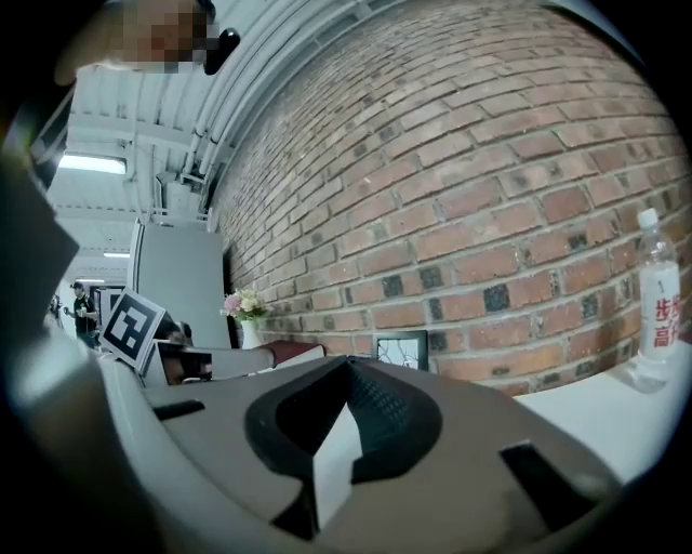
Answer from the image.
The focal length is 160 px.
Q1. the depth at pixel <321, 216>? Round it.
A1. From the lens, pixel <321, 216> is about 44 centimeters away.

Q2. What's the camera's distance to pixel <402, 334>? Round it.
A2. Measured from the camera, pixel <402, 334> is 29 centimeters away.

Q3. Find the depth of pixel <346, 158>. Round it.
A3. The scene depth at pixel <346, 158> is 39 centimeters.

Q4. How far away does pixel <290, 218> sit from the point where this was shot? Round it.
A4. By my estimate, pixel <290, 218> is 54 centimeters from the camera.

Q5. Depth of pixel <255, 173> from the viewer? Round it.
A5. Looking through the camera, pixel <255, 173> is about 78 centimeters away.

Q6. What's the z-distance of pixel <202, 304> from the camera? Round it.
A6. Measured from the camera, pixel <202, 304> is 73 centimeters away.

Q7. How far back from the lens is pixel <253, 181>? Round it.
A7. The distance between the lens and pixel <253, 181> is 79 centimeters.

